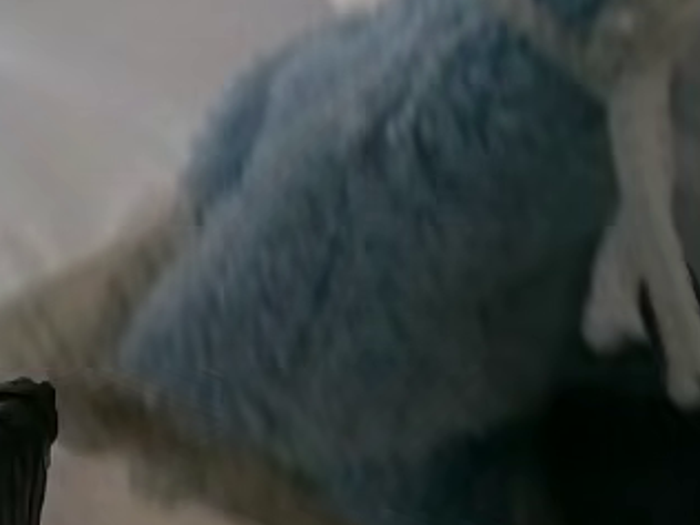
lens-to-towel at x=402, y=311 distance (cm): 7.5
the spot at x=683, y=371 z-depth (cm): 7.4
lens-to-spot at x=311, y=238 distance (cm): 7.4
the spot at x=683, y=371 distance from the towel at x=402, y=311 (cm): 2.2
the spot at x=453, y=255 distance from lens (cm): 7.2
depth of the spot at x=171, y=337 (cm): 8.3
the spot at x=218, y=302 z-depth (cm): 7.9
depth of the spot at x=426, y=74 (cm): 6.8
